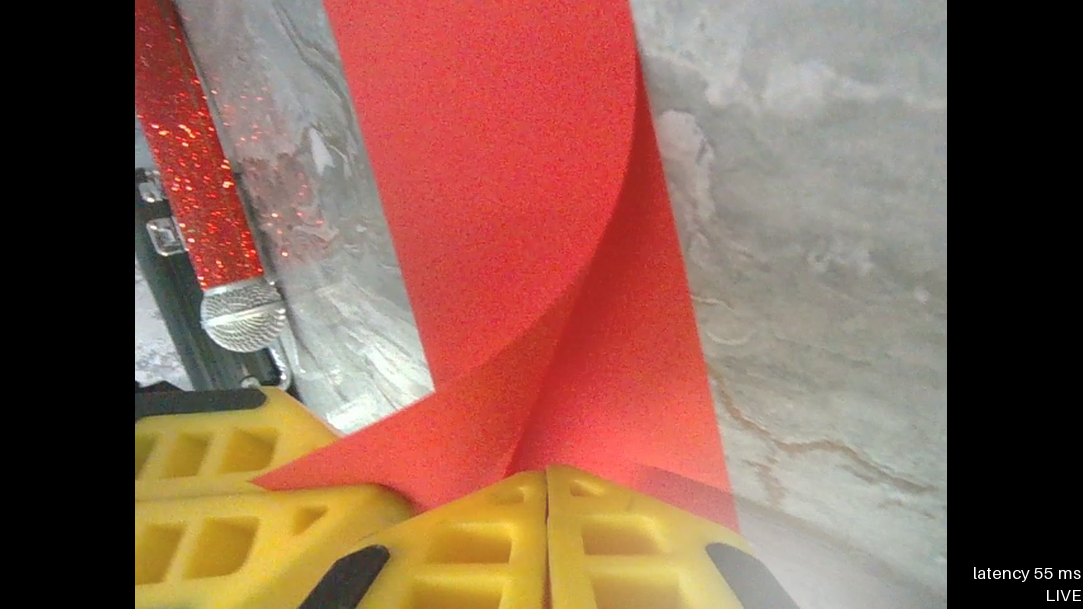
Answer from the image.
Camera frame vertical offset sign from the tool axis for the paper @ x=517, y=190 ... up
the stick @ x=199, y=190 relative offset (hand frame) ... left by 0.220m, up by 0.004m, forward by 0.247m
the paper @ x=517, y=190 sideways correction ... left by 0.006m
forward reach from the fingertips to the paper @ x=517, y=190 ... 0.035m
